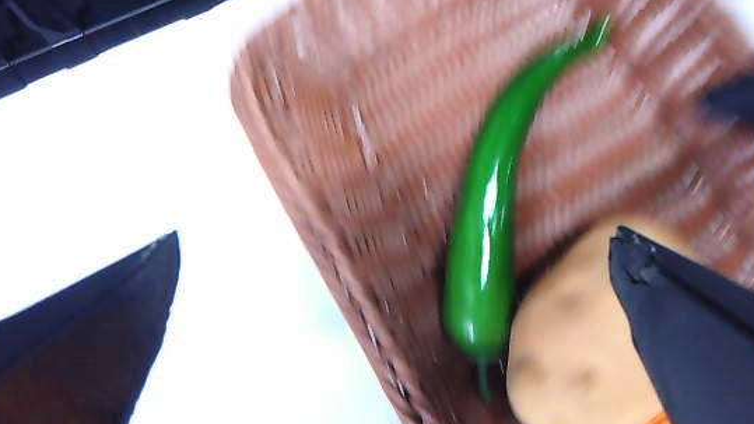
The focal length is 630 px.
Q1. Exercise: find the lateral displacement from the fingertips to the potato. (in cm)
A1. Right 2.3cm

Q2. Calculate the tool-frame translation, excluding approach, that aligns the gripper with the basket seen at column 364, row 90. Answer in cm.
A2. Left 2.0cm and down 4.0cm

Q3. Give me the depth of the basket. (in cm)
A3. ~37.0cm

